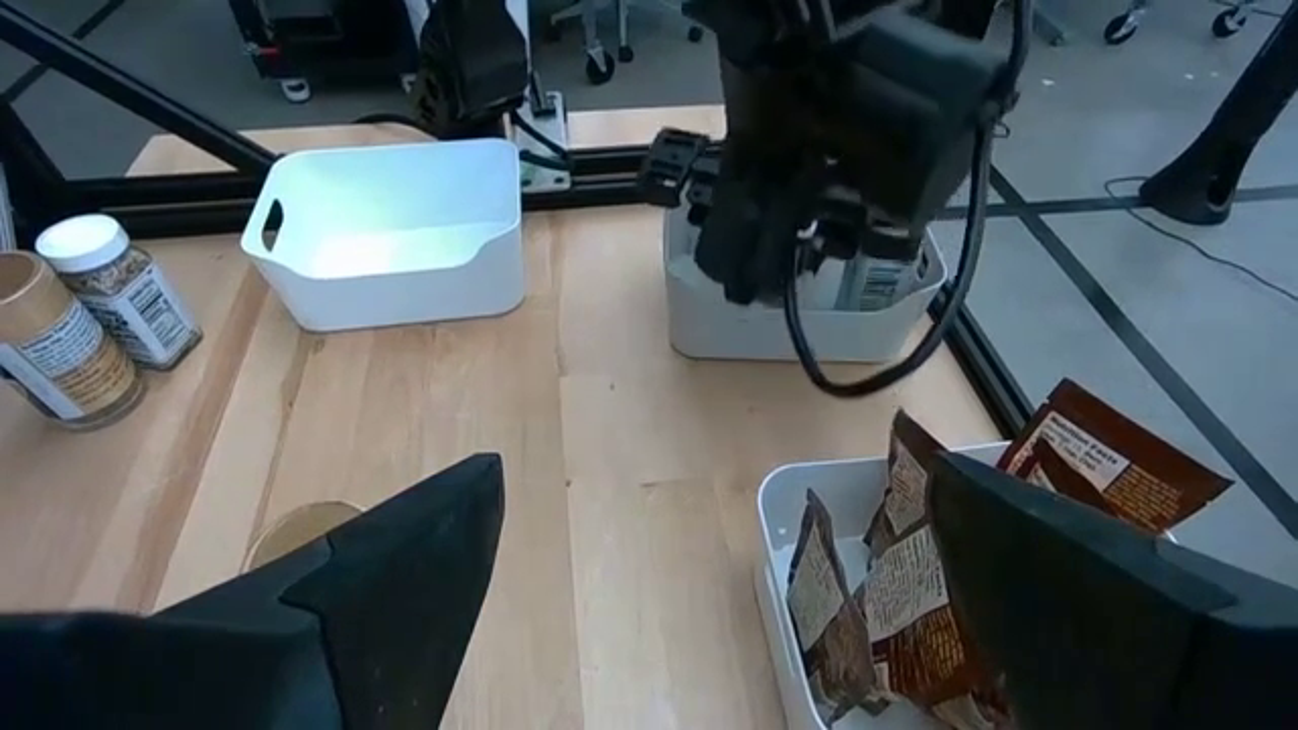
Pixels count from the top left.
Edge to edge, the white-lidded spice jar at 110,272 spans 49 millimeters.
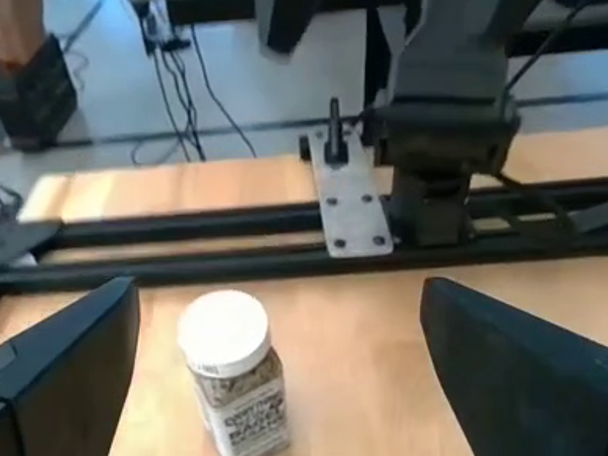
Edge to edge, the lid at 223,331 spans 43 millimeters.
